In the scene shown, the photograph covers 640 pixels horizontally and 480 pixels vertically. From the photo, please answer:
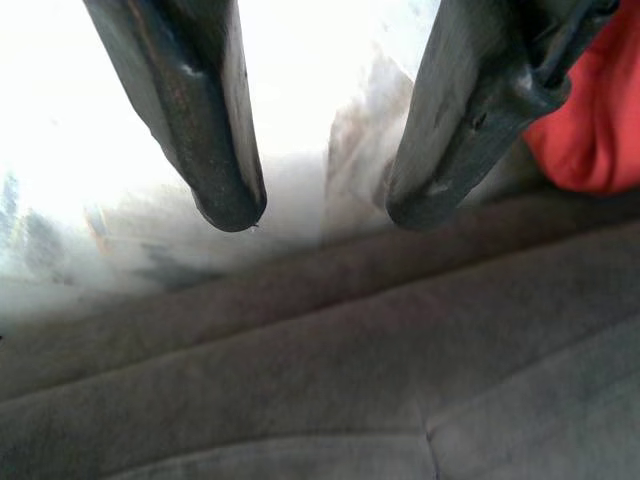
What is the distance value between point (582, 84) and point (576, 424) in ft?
1.258

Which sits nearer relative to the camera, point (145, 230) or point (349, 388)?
point (349, 388)

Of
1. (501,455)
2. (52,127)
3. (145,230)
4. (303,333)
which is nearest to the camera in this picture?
(501,455)

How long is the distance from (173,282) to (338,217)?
0.950ft

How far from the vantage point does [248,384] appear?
342 millimetres

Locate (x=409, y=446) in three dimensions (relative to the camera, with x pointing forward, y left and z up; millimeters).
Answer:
(298, -66, -157)

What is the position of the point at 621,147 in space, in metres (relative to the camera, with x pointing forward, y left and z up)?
(0.442, -0.338, 0.104)

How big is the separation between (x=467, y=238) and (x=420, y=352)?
0.212m

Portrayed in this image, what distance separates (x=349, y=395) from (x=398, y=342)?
0.211 ft

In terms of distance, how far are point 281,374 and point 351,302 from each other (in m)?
0.109

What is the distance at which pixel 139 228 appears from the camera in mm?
585

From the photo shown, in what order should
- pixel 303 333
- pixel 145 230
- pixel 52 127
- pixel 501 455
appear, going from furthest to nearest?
1. pixel 145 230
2. pixel 52 127
3. pixel 303 333
4. pixel 501 455

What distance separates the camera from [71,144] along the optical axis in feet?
1.666

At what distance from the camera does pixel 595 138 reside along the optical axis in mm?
467

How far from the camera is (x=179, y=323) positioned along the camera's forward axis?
1.536ft

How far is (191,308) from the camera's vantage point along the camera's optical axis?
49.6 centimetres

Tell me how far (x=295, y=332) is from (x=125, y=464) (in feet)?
0.563

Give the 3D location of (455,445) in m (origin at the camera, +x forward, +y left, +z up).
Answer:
(0.298, -0.101, -0.157)

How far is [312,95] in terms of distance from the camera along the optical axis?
0.533m

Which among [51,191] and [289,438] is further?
[51,191]

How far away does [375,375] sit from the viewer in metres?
0.329

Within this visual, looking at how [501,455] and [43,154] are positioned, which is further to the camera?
[43,154]

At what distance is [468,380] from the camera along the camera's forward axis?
31.7 cm
